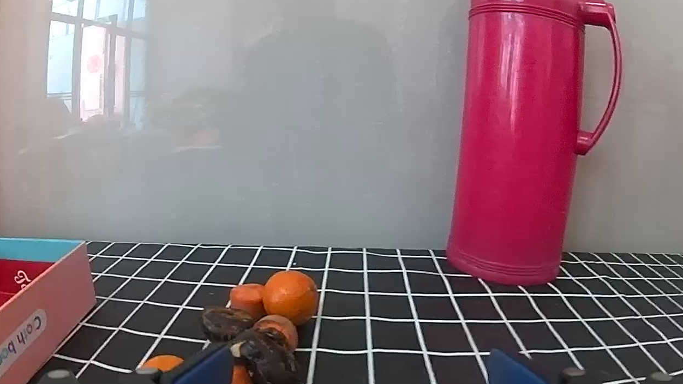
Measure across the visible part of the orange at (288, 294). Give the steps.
Physical size ≈ 4.2 cm
Endpoints: (265, 285), (316, 305)
Size in pixels = √((316 - 265)² + (305 - 285)²) = 55 px
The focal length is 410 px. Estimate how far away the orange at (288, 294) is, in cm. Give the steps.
Depth = focal length · physical size / size in pixels = 410 · 4.2 / 55 = 31.3 cm
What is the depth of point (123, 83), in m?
0.43
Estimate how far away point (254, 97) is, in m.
0.45
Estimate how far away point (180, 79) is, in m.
0.43
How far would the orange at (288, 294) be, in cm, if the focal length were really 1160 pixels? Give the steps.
Depth = focal length · physical size / size in pixels = 1160 · 4.2 / 55 = 88.6 cm
